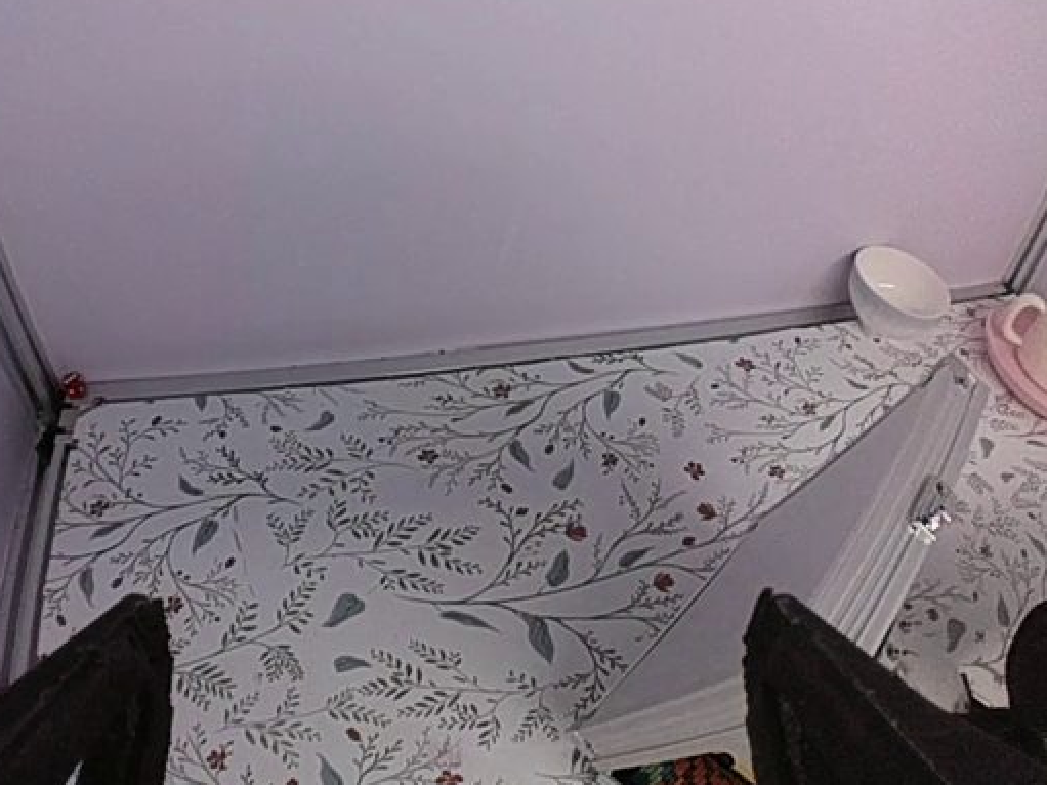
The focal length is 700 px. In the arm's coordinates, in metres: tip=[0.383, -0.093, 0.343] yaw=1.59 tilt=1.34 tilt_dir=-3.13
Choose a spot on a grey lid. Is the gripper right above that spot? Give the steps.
Grey lid: at (832, 566)
Spot straight below the gripper: below the picture
Offset right in the picture ≈ 0.141 m
Offset up in the picture ≈ 0.064 m
Picture right, in the arm's axes = (cos(yaw), sin(yaw)) = (cos(1.59), sin(1.59)) = (-0.019, 1.000)
Picture up, in the arm's axes = (-sin(yaw), cos(yaw)) = (-1.000, -0.019)
Move = offset right × picture right + offset up × picture up = 0.141 × (-0.019, 1.000) + 0.064 × (-1.000, -0.019) = (-0.067, 0.140) m
New position = tip + move = (0.383, -0.093) + (-0.067, 0.140) = (0.316, 0.047) m
Distance to move = √((-0.067)² + 0.140²) = 0.155 m
Lined up (within 0.02 m)? 0.155 ≥ 0.02, so no
